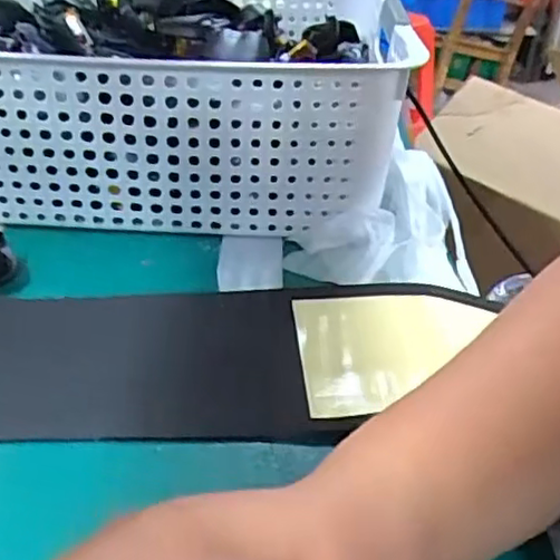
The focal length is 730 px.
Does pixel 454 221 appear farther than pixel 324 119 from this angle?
Yes

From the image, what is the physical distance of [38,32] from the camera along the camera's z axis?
0.529 m

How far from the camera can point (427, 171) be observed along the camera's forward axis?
543mm

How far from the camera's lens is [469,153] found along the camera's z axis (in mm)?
1526

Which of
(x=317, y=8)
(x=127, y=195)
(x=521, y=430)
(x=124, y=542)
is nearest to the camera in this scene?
(x=124, y=542)

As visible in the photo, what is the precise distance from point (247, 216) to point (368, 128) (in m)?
0.096

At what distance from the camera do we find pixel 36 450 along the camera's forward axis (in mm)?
326

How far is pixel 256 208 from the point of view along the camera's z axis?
46.8 centimetres

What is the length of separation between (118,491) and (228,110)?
218 mm

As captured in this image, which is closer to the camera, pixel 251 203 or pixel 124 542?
pixel 124 542

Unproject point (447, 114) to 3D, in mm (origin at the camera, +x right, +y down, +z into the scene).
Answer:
(360, -356, 1560)

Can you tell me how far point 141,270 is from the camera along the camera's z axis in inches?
17.76

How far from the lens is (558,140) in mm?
1489

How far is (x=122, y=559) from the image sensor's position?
170 millimetres

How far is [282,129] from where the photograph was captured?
1.410ft

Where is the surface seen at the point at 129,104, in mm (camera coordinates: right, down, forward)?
(-88, -103, 417)

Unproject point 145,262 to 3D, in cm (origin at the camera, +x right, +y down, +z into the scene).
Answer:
(-8.5, -1.1, 45.9)

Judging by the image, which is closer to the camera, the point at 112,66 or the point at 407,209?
the point at 112,66

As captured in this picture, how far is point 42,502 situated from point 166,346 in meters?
0.119

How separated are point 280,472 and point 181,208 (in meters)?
0.197

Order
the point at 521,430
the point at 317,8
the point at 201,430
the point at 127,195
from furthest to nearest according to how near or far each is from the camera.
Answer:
the point at 317,8
the point at 127,195
the point at 201,430
the point at 521,430

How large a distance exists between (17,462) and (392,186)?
0.999ft

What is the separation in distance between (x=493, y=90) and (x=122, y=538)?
5.060 ft
